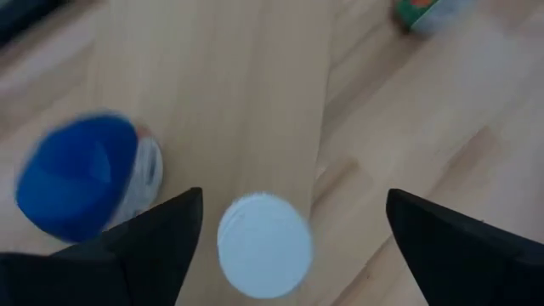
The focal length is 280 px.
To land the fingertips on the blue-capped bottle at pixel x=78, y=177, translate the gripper 3.9 inches left, 0.1 inches up and 0.6 inches forward.
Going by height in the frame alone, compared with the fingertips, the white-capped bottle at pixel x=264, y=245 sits lower.
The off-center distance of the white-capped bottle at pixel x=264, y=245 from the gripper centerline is 0.6 inches left.
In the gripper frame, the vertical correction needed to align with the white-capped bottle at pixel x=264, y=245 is 1.1 inches down.
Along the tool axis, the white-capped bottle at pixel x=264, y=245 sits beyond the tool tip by 0.3 inches.
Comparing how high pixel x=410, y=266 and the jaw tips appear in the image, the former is lower.
